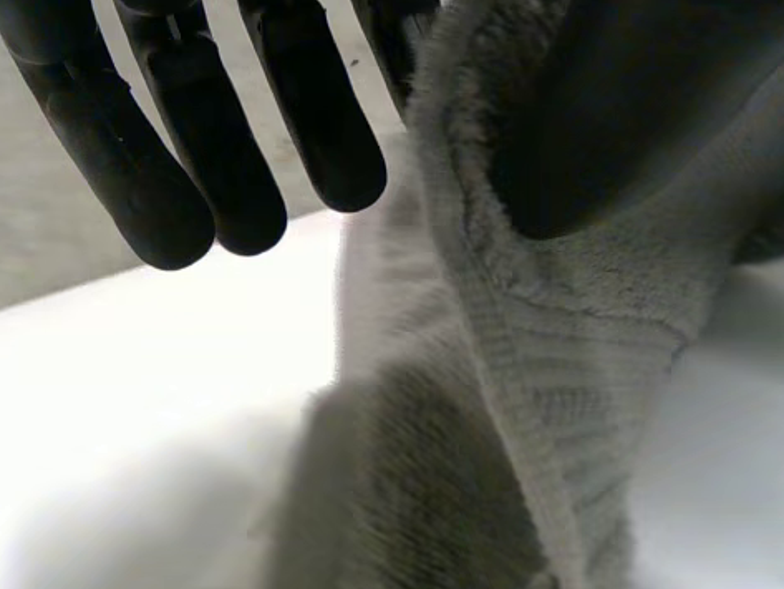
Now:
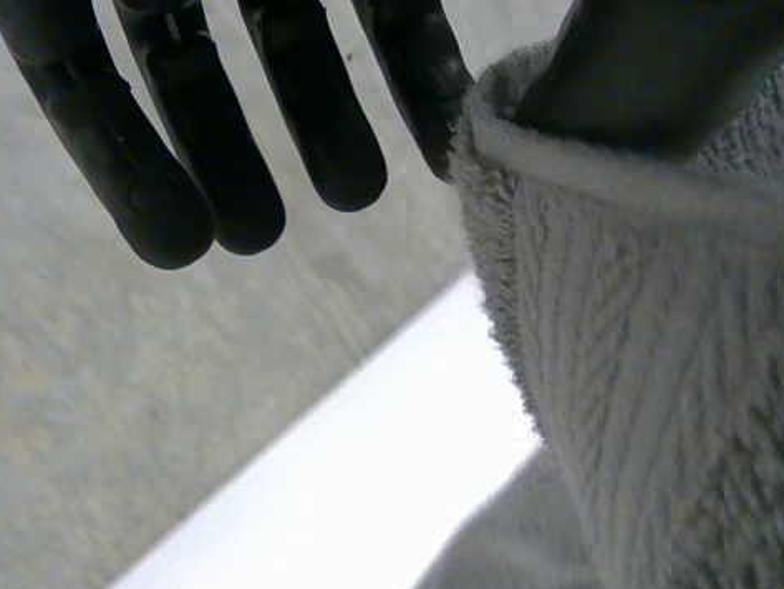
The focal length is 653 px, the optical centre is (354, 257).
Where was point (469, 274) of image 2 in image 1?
hidden
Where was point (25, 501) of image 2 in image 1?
out of view
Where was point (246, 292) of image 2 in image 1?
out of view
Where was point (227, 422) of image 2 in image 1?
out of view
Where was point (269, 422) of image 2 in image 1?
out of view
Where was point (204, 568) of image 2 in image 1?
out of view
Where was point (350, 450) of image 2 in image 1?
out of view
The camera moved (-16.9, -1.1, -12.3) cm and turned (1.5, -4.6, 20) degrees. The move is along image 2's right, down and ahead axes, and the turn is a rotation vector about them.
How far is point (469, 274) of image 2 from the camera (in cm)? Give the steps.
Match in image 1: hidden, so can't triangulate
Depth by eye ≈ 77.3 cm
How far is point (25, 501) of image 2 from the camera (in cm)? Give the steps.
Match in image 1: out of view, so can't triangulate
Depth by eye ≈ 56.0 cm
